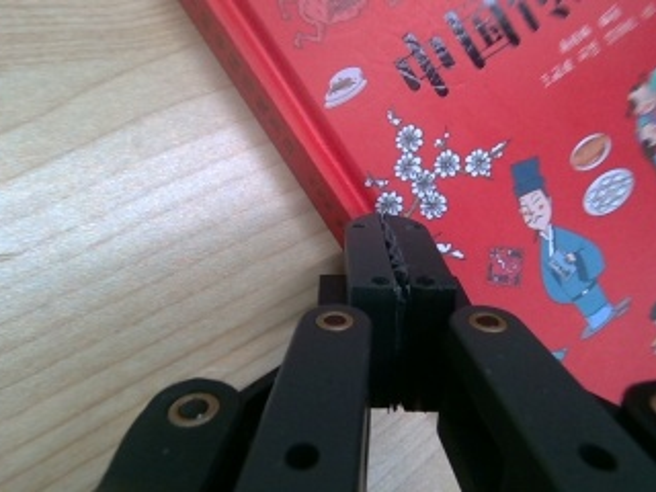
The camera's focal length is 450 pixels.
> Give me the depth of point (511,361). No need to be exact.
Around 0.06 m.
> How far does point (429,263) lie from the point of view of this shot? No need to be exact.
Around 0.08 m.
> Using depth, how far is point (365,244) from point (490,103)? No need to be exact.
Around 0.05 m.
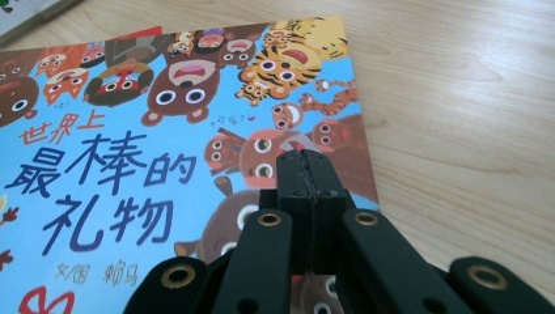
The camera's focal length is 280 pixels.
> Give me the depth of point (22,81). No need to be exact.
Around 0.19 m.
> How far does point (203,255) lie from the point of view of this shot? No need to be exact.
Around 0.11 m.
> Using depth, how far is point (471,62) from point (295,29)? No need to be exact.
Around 0.11 m.
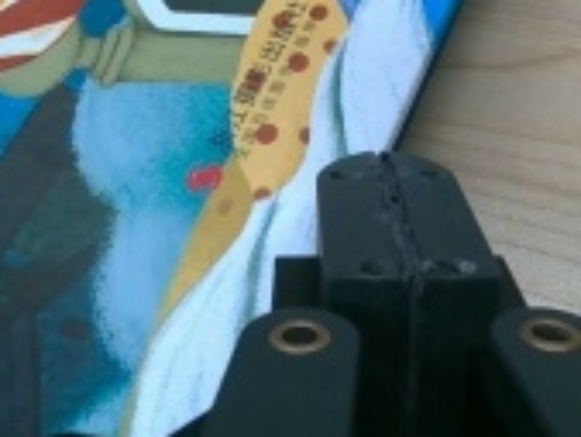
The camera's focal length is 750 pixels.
> Give me the depth of point (201,252). No need to be exact.
Around 0.10 m.
> How far does point (369,266) lie from the point of view of this shot? No need to be exact.
Around 0.08 m.
> Using depth, how far is point (201,252) from point (410,332)? No need to be exact.
Around 0.03 m.
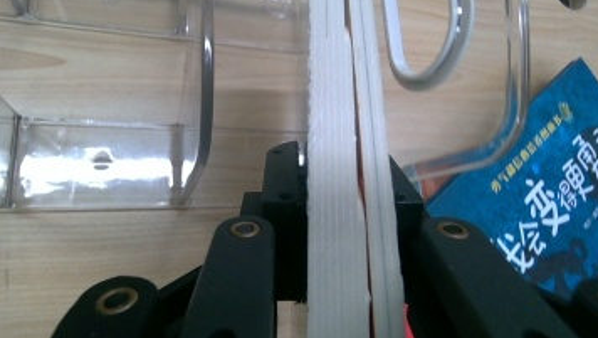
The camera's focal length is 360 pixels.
> Give me the depth of point (331,197). No need to be exact.
Around 0.08 m.
> How far does point (52,51) lie from the point of view of this shot? No need to be exact.
Around 0.19 m.
> Using depth, how far is point (558,54) from point (535,140)? No need to be exact.
Around 0.13 m.
